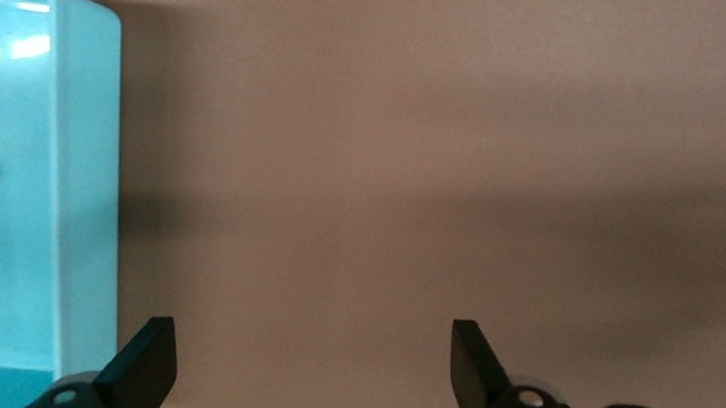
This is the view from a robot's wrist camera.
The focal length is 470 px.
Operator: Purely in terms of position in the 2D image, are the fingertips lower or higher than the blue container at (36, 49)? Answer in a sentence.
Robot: In the 2D image, the fingertips appear lower than the blue container at (36, 49).
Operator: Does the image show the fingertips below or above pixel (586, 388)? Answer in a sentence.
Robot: The fingertips appear above pixel (586, 388) in the image.
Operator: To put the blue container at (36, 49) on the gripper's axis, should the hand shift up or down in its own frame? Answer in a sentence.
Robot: Shift up.
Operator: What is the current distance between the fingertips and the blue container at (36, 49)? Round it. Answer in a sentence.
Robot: I estimate 31 centimeters.
